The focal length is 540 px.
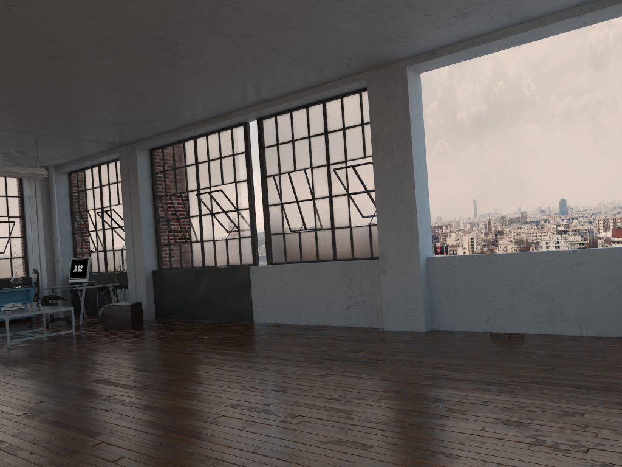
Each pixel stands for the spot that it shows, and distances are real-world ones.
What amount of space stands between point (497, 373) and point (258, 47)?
4006 millimetres

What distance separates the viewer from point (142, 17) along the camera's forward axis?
4.85 m

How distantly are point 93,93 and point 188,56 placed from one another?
1.79 metres

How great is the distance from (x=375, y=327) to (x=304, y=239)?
172cm

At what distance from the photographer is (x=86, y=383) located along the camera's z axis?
4910 mm

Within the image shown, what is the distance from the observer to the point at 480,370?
438cm

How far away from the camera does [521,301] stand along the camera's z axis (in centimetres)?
589

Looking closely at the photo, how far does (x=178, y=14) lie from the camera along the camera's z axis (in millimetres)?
4839

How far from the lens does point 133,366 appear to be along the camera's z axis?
5.57 metres

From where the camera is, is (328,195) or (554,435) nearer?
(554,435)

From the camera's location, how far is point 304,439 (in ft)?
10.0

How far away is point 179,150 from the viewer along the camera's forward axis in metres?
9.62

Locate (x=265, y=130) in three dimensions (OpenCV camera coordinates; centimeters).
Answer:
(-70, -182, 831)

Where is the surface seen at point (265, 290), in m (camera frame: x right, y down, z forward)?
(-0.70, 0.64, 8.27)

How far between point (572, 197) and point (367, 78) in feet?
81.9

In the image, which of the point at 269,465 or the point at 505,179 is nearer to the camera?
the point at 269,465

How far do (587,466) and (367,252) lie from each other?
16.1ft

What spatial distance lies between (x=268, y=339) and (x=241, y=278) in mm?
2034

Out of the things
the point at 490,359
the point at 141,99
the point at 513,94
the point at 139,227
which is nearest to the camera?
the point at 490,359

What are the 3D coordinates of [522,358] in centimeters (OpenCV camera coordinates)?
(185, 96, 471)

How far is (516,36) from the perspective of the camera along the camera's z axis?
5679 mm

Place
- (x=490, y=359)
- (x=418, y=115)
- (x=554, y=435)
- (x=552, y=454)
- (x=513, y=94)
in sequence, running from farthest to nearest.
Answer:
(x=513, y=94) → (x=418, y=115) → (x=490, y=359) → (x=554, y=435) → (x=552, y=454)

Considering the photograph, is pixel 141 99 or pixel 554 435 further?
pixel 141 99
